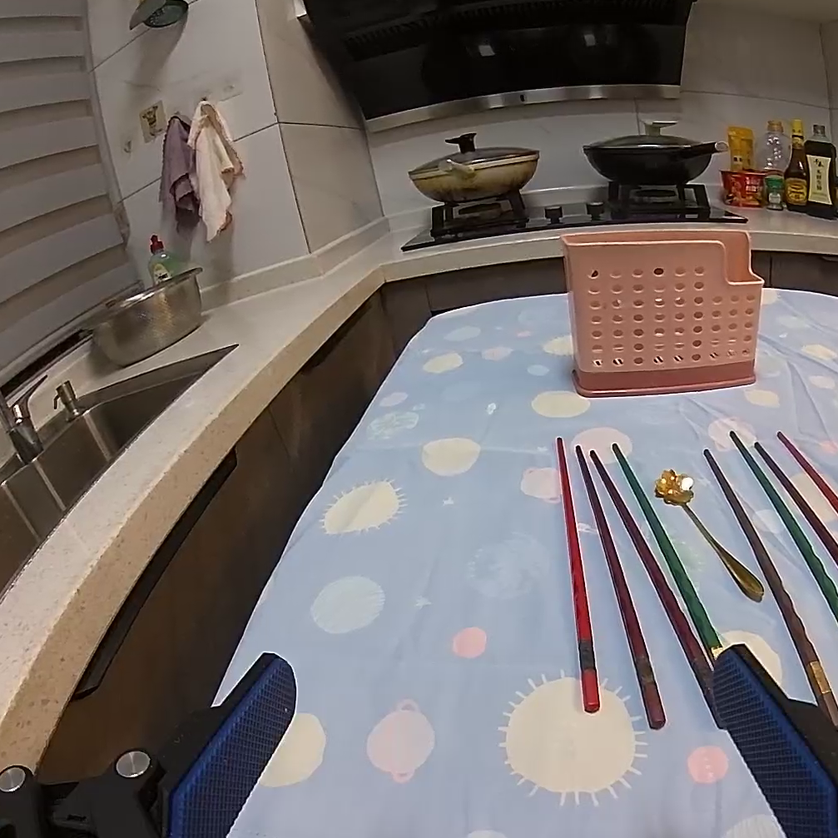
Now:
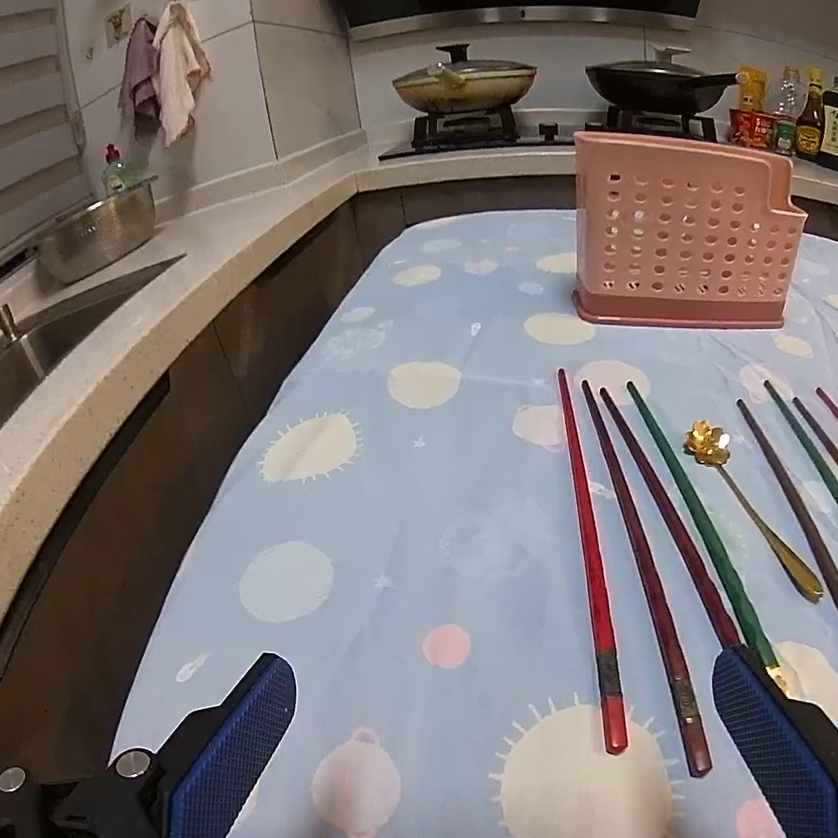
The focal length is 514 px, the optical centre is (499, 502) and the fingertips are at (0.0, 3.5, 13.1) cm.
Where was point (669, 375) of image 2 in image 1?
[648, 435]
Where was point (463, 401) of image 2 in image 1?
[481, 468]
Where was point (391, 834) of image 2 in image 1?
[424, 773]
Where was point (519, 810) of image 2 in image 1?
[519, 753]
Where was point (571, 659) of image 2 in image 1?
[560, 647]
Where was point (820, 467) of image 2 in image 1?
[773, 497]
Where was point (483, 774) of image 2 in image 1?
[493, 728]
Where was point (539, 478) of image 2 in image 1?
[541, 523]
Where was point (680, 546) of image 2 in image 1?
[646, 565]
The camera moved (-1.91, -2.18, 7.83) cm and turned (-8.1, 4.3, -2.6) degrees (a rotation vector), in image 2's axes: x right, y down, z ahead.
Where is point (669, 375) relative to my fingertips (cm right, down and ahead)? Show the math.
Same point in image 1: (648, 435)
Lens distortion: too large to triangulate
Depth by eye: about 32.3 cm
Right of the camera: about 11.4 cm
Down from the camera: about -8.5 cm
Offset = (right, down, depth) - fingertips = (11.4, -8.5, 32.3) - (0.0, 3.5, 13.1) = (11.4, -12.0, 19.2) cm
If I closed now, would that point be between the fingertips? no
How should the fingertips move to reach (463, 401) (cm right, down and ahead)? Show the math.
Same point in image 1: (481, 468)
Lens distortion: small
Corrected for the turn = (481, 468) rotated by (8.1, -4.3, 2.6) degrees = (445, 392)
Disparity in x = 445 - 463 = -18 px
Pixels from centre = 445 - 499 = -54 px
Depth = (focal length * move right - pixels from centre * move ahead) / disparity = (514 * (-1.91) - (-54) * 7.83) / (-18) = (-981.74 - (-422.82)) / (-18) = -558.92 / (-18) = 31.1 cm
Right of the camera = (x - centre x) * depth / focal length = (463 - 499) * 31.1 / 514 = -2.2 cm
Down from the camera = (y - centre y) * depth / focal length = (401 - 502) * 31.1 / 514 = -6.1 cm
Offset = (right, down, depth) - fingertips = (-2.2, -6.1, 31.1) - (0.0, 3.5, 13.1) = (-2.2, -9.6, 18.0) cm
If I closed now, would that point be between the fingertips? no
